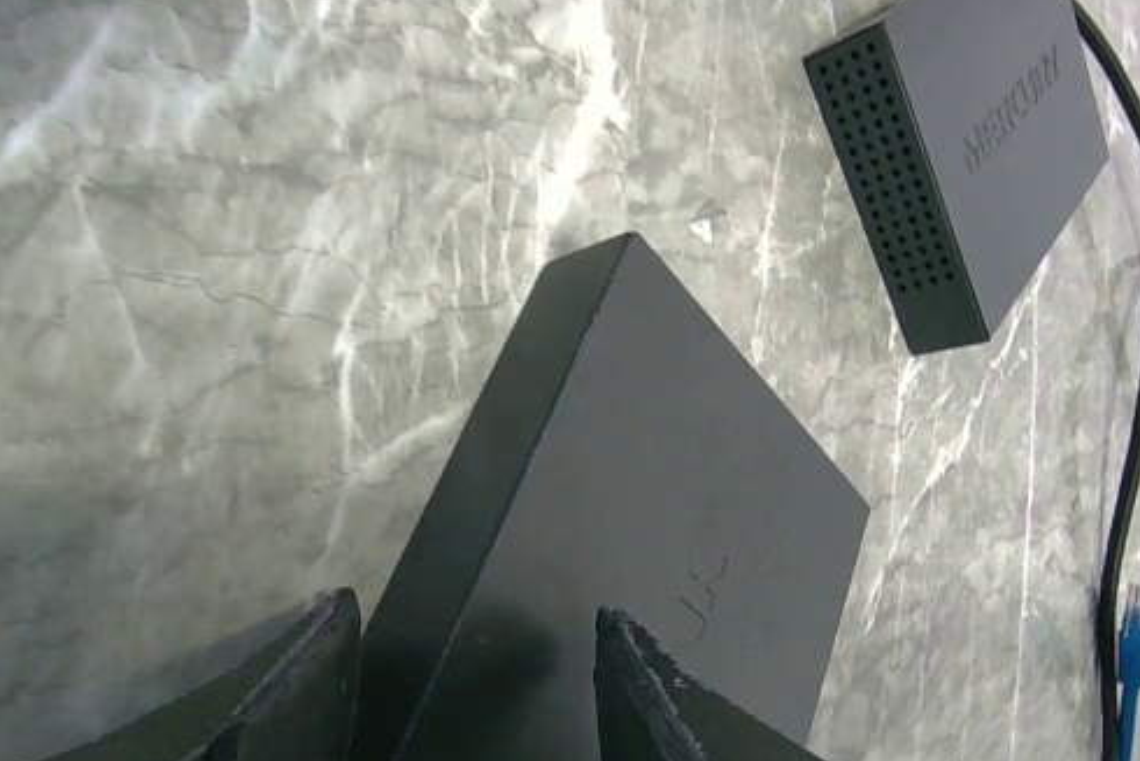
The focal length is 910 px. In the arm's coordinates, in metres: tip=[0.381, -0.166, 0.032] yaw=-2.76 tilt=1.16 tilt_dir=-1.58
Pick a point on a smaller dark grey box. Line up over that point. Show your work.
Smaller dark grey box: pixel (952, 96)
Going straight down, the gripper lands at: (477, 623)
Offset right in the image ≈ 0.169 m
Offset up in the image ≈ 0.158 m
Image right, in the arm's axes = (cos(yaw), sin(yaw)) = (cos(-2.76), sin(-2.76)) = (-0.928, -0.372)
Image up, in the arm's axes = (-sin(yaw), cos(yaw)) = (0.372, -0.928)
Move = offset right * image right + offset up * image up = 0.169 * (-0.928, -0.372) + 0.158 * (0.372, -0.928) = (-0.098, -0.209) m
New position = tip + move = (0.381, -0.166) + (-0.098, -0.209) = (0.283, -0.375) m
Distance to move = sqrt((-0.098)^2 + (-0.209)^2) = 0.231 m
Lined up before the move (within 0.02 m)? 0.231 >= 0.02, so no
